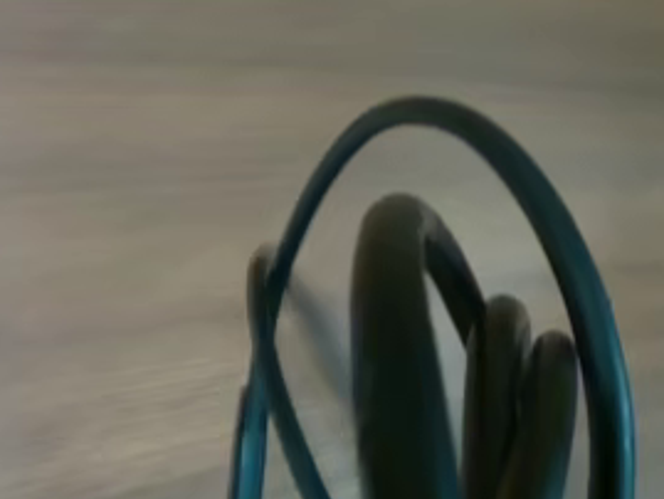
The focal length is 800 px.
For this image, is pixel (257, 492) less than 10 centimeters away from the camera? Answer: No
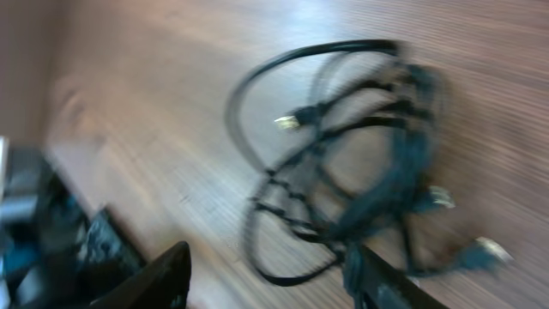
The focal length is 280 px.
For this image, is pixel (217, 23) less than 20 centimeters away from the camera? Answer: No
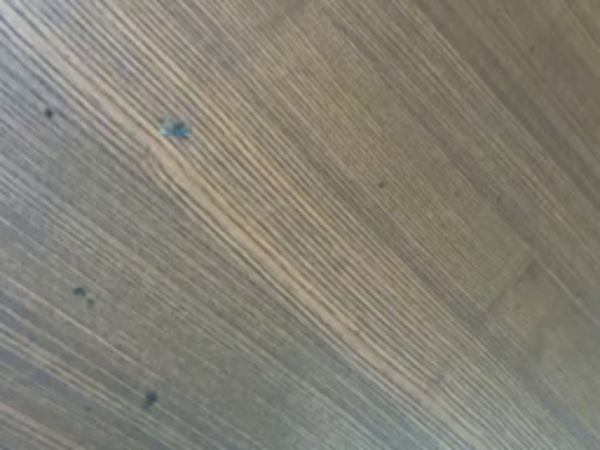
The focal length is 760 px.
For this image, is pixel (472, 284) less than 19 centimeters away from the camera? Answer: No
